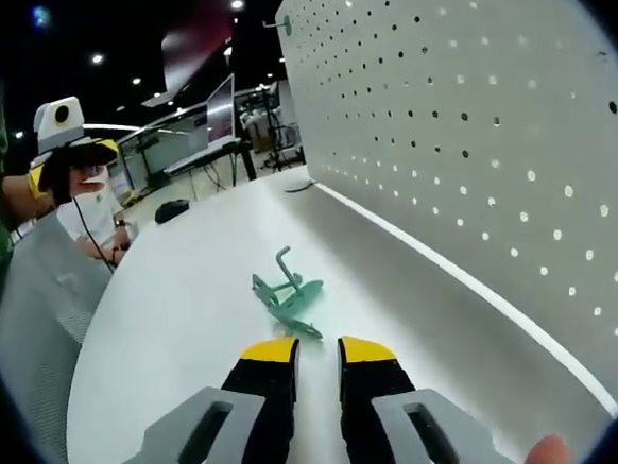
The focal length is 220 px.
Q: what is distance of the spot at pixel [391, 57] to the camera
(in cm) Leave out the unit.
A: 13.2
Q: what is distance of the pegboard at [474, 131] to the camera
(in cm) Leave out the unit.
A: 10.0
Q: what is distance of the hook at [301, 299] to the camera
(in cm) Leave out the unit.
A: 16.9
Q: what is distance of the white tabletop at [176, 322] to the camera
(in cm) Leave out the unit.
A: 17.4
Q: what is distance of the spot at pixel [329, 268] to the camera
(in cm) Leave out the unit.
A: 20.7
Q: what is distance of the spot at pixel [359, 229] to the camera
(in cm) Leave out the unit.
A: 25.4
